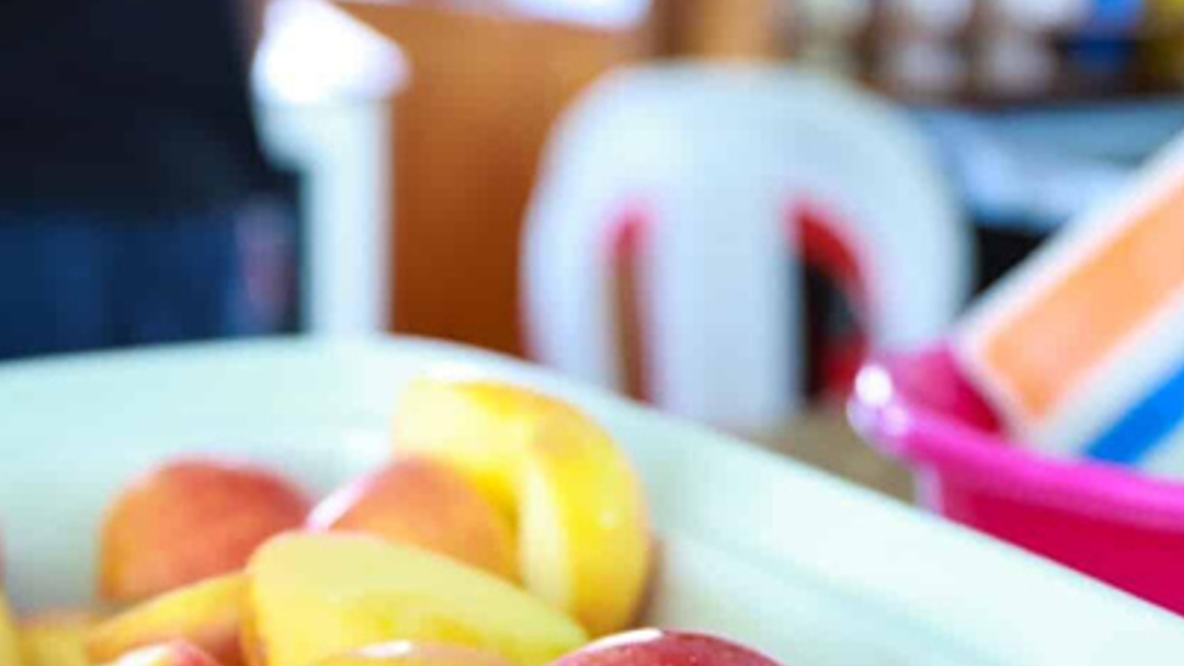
- What's the depth to the dark blue shorts at [13, 288]? Use feet.
- Around 8.9 ft.
- How far away does point [1108, 267] sit from the point where this was shot? Use feet.
- It's 4.5 ft away.
- Which one's further back, the white plastic chair at [735, 232] or point [1010, 386]?
- the white plastic chair at [735, 232]
- Estimate the distance between the camera and point [552, 445]. Use feet.
- Looks like 4.0 ft.
- how far is it the dark blue shorts at [13, 288] to point [552, 445]
Use feet.
- That's roughly 5.2 ft.
- Range to point [398, 495]? Use feet.
- 4.0 ft.
- Can you measure point [1108, 267] to the white plastic chair at [735, 232]? Use feet.
- They're about 4.0 ft apart.
